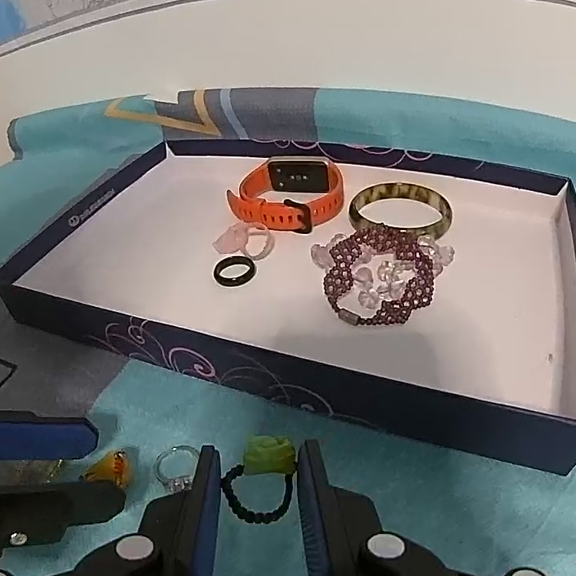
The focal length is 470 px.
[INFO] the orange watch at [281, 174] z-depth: 29.8 cm
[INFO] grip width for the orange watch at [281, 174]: 7.1 cm
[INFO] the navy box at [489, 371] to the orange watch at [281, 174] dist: 19.0 cm
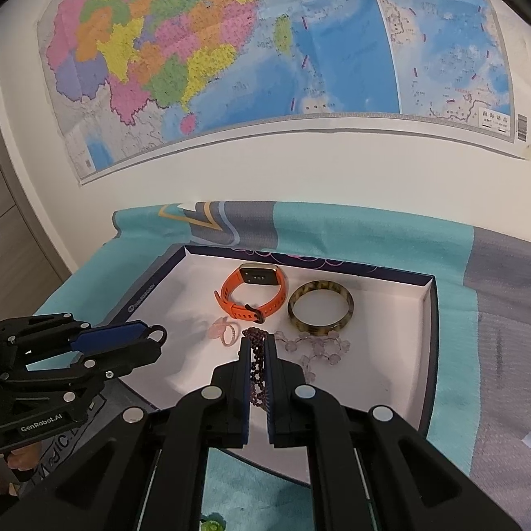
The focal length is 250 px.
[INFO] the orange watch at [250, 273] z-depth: 26.6 cm
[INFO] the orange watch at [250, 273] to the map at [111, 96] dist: 42.5 cm
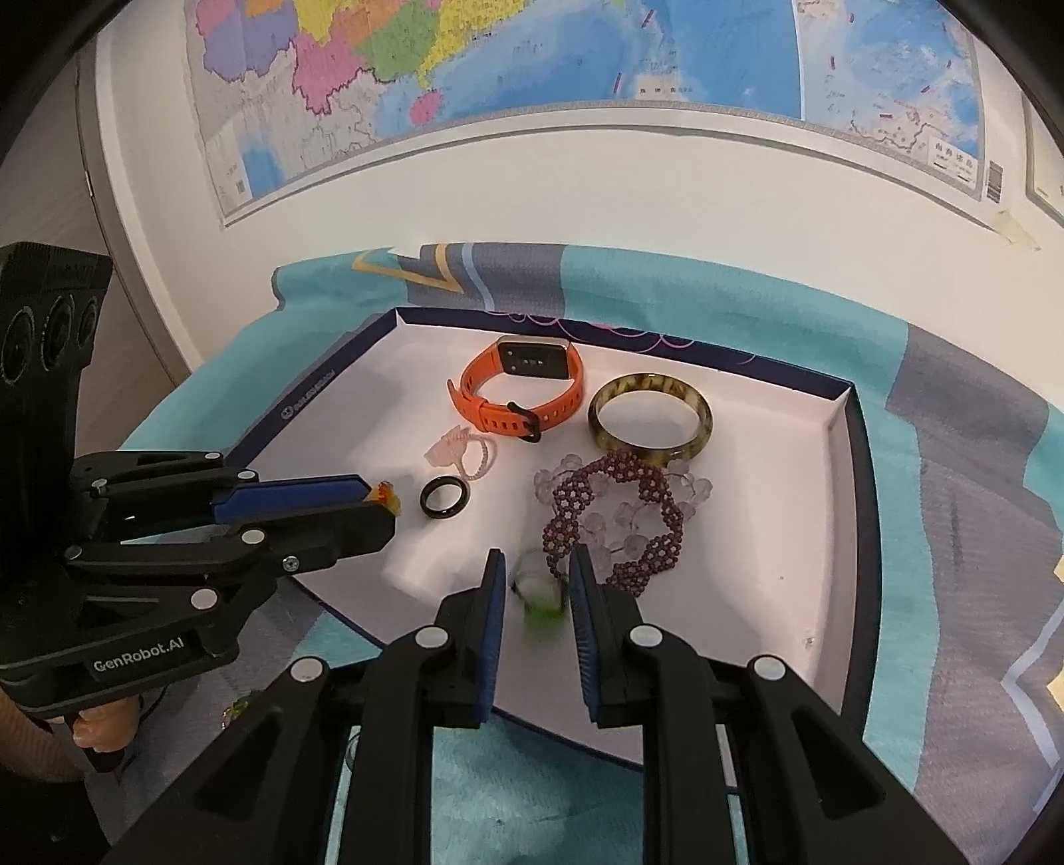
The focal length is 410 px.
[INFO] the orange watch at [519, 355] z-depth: 22.5 cm
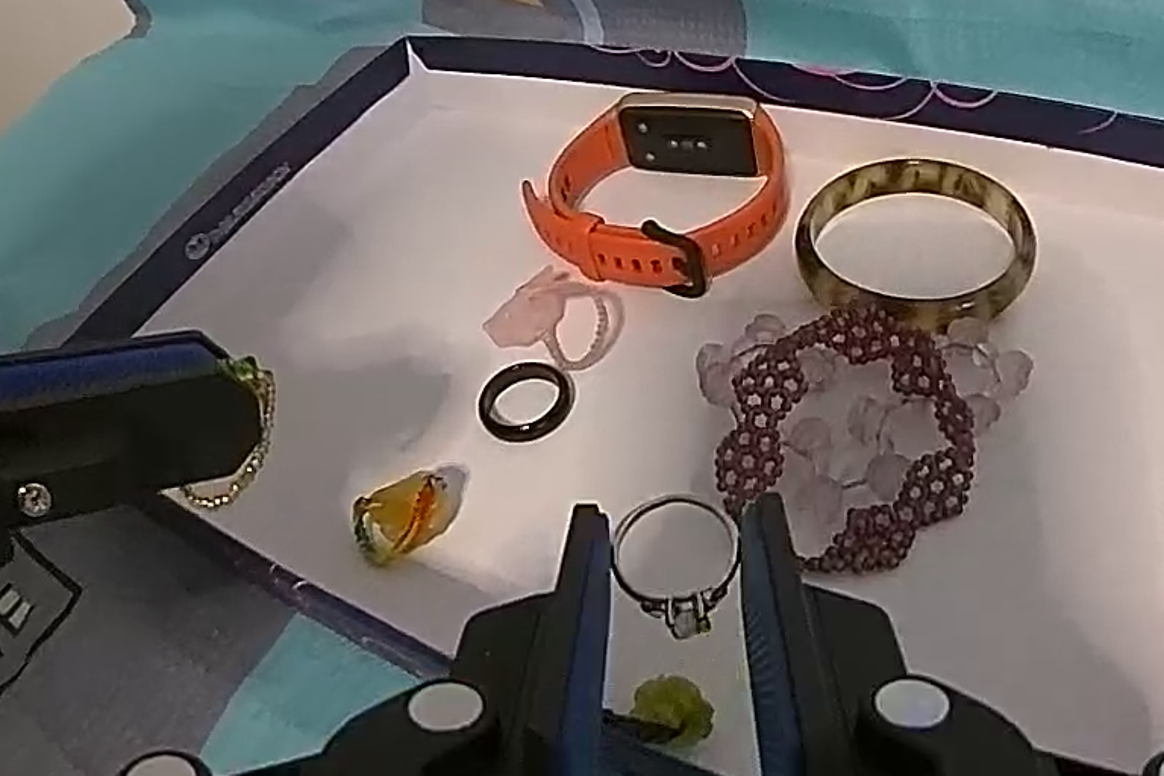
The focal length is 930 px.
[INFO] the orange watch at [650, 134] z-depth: 26.9 cm
